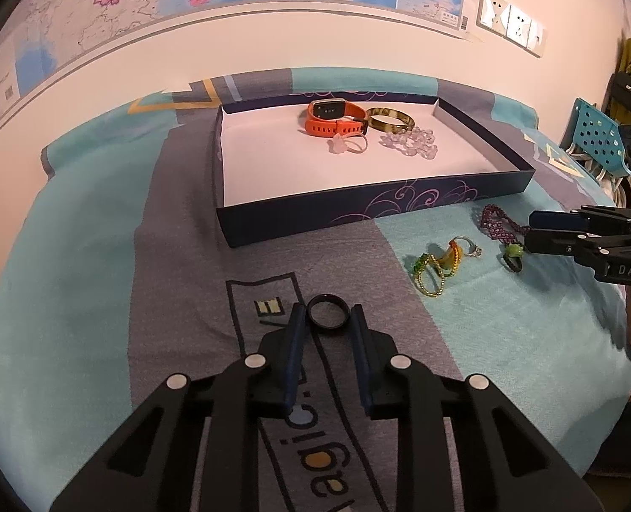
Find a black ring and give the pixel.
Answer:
(328,313)

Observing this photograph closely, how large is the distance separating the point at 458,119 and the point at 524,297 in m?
0.258

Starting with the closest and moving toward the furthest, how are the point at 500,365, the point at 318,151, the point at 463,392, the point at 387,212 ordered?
1. the point at 463,392
2. the point at 500,365
3. the point at 387,212
4. the point at 318,151

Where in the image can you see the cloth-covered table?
(91, 250)

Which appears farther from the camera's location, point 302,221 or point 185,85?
point 185,85

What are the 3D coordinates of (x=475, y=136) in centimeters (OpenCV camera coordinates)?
(20.0, -14.9, 25.7)

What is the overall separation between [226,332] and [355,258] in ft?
0.276

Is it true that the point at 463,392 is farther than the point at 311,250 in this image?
No

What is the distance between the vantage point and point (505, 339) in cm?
11.9

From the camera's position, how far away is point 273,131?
0.247 m

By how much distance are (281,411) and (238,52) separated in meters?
0.390

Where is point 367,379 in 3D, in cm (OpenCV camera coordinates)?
(1.6, 3.9, 7.5)

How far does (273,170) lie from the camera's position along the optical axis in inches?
7.99

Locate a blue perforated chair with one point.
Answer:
(596, 137)

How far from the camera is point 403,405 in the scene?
6.4 centimetres

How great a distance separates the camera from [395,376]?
73 mm

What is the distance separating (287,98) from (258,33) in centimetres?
13.0

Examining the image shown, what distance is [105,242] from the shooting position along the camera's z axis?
0.153 m

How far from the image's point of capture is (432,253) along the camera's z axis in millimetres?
157

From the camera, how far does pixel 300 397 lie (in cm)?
10.5
